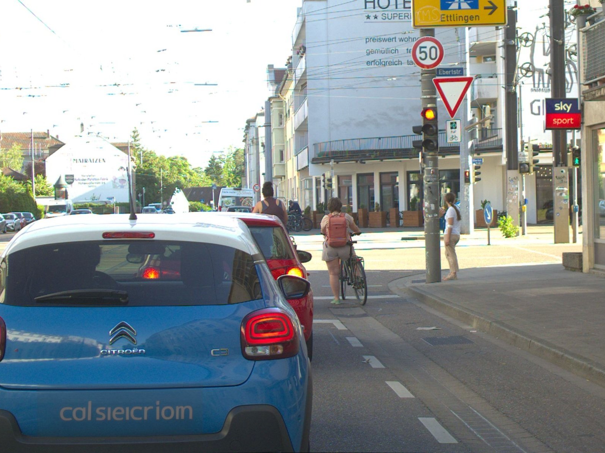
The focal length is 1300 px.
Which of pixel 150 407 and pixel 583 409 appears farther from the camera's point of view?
pixel 583 409

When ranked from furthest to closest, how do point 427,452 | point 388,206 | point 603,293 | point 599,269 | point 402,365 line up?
1. point 388,206
2. point 599,269
3. point 603,293
4. point 402,365
5. point 427,452

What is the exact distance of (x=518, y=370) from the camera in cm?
1177

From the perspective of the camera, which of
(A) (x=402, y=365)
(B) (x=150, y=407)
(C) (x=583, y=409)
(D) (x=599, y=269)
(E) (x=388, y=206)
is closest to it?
(B) (x=150, y=407)

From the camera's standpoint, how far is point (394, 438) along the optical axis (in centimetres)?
869

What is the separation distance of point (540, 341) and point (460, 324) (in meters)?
3.51

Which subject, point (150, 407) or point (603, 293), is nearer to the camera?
point (150, 407)

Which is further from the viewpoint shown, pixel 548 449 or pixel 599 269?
pixel 599 269

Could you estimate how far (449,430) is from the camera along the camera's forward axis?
29.4 ft

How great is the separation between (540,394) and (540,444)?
1.91 meters

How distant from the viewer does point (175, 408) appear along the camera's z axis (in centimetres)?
553

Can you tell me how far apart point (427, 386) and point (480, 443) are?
286 centimetres

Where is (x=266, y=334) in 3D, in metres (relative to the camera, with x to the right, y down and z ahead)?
(-0.16, 0.47, 5.67)

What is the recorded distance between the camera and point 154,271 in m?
5.70

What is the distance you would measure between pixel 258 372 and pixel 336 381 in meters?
5.81

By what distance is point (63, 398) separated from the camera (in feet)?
18.2

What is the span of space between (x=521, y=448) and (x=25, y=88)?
34573mm

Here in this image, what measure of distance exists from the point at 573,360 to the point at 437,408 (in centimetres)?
227

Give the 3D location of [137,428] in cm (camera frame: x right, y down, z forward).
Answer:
(-70, 85, 550)

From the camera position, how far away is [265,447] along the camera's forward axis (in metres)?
5.63

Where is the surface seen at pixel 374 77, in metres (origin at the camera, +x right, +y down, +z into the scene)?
(4.09, -8.47, 73.94)

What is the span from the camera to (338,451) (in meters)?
8.14

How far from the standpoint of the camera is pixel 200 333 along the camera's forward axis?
18.5ft
